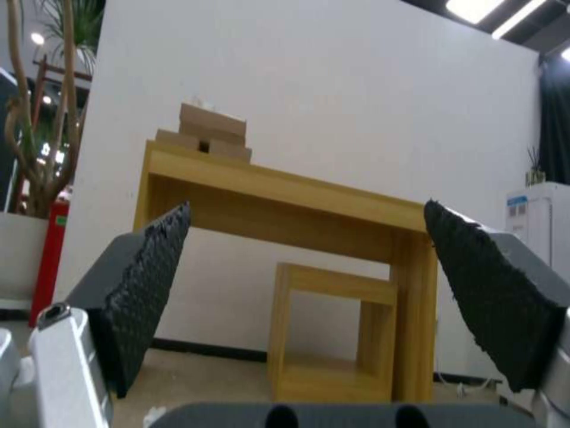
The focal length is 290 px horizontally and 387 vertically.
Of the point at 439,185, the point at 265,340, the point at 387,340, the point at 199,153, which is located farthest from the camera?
the point at 439,185

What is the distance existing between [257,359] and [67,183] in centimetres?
152.0

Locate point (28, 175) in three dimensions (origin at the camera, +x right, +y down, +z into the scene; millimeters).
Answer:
(-1646, -174, 1823)

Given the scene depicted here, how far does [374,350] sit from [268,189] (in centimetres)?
89.4

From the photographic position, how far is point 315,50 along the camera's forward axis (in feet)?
6.532

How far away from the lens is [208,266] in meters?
1.749

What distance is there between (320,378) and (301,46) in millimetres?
1571

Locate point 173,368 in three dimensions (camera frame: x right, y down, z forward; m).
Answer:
(-0.562, 0.583, 1.424)

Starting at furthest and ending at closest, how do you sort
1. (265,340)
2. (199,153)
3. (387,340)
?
(265,340), (387,340), (199,153)

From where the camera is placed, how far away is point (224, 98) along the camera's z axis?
1.842 meters

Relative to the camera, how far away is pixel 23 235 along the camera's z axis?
1670 millimetres

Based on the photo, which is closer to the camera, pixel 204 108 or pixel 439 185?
pixel 204 108

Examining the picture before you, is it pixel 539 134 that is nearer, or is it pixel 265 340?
pixel 265 340

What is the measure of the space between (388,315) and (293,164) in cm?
90.2

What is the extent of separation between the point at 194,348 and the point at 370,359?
1.001m

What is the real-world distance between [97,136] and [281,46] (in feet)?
3.992

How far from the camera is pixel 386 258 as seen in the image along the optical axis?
1679 millimetres

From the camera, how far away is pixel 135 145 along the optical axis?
5.623 ft

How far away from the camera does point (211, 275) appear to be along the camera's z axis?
1.745 metres

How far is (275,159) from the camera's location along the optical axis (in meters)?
1.880

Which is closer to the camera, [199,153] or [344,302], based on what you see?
[199,153]

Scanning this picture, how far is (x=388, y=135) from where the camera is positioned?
206.0 centimetres

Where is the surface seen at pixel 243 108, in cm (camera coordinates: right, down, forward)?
(-27.3, -50.5, 186.3)
